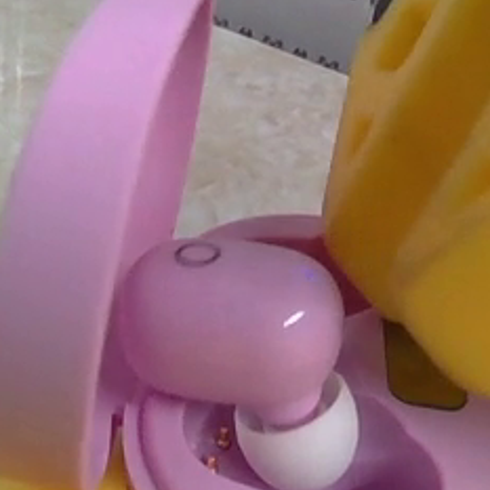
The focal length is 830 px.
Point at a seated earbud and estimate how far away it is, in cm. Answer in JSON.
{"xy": [230, 320], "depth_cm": 7.5}
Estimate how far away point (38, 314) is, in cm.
6.6
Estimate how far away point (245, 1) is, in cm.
80.1
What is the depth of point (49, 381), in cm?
6.7
